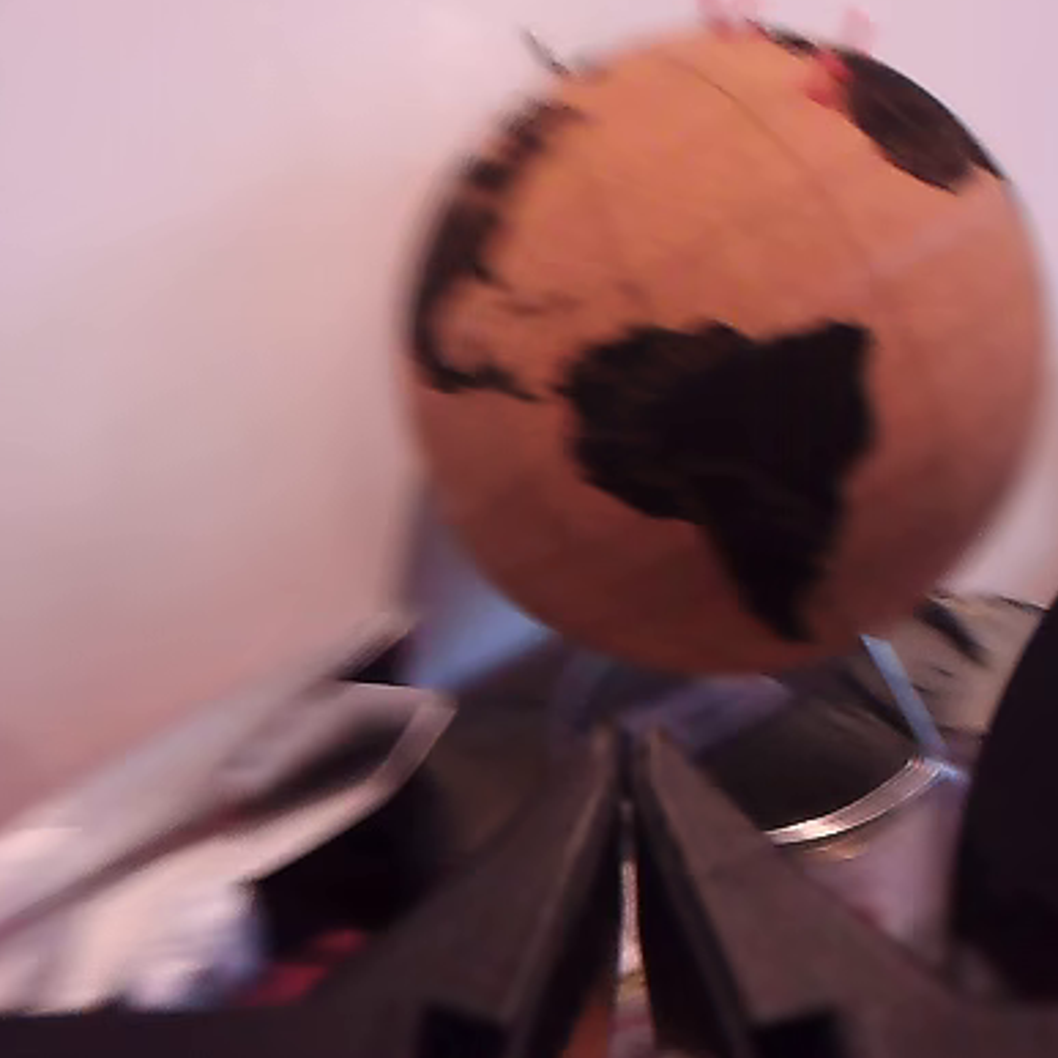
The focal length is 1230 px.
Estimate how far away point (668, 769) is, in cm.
11.8
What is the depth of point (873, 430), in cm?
38.3
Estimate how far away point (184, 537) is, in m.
0.536
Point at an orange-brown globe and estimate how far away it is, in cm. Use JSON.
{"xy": [731, 310], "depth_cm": 37.5}
